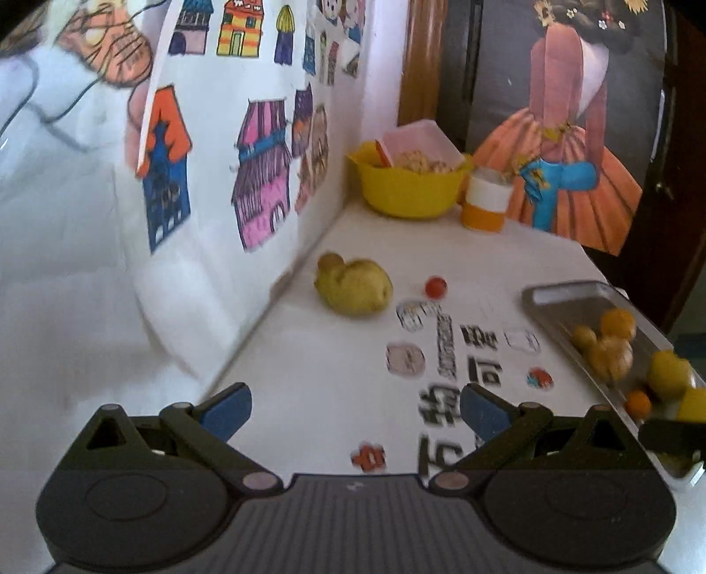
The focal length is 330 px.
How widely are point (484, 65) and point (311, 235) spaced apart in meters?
0.693

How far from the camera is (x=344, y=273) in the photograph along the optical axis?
285 millimetres

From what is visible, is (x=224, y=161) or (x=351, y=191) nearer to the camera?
(x=224, y=161)

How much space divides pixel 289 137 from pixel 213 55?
0.370ft

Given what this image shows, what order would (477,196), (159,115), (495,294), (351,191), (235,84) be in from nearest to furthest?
1. (159,115)
2. (235,84)
3. (495,294)
4. (477,196)
5. (351,191)

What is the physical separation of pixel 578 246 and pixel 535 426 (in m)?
0.652

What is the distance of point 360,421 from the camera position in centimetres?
21.7

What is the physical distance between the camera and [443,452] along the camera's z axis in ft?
0.653

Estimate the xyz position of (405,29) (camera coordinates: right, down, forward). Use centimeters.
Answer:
(9.6, -53.8, 46.2)

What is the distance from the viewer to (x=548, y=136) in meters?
0.447

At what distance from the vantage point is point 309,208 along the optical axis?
33.9 cm

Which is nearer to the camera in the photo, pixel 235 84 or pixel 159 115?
pixel 159 115

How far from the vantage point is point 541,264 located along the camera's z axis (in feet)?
1.514

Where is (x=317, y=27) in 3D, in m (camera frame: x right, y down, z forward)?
(-0.039, -0.283, 0.242)

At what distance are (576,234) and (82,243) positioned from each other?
1.082 metres

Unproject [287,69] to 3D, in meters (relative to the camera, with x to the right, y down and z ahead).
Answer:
(-0.052, -0.180, 0.198)

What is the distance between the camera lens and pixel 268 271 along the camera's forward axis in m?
0.264

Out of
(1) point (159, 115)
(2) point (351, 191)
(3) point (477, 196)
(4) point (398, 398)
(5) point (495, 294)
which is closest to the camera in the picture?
(1) point (159, 115)

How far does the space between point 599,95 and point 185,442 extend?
3.492 ft

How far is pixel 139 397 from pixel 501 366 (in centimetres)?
28.0

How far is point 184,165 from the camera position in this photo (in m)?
0.145

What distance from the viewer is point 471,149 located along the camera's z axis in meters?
0.767

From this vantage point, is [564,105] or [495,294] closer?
[495,294]
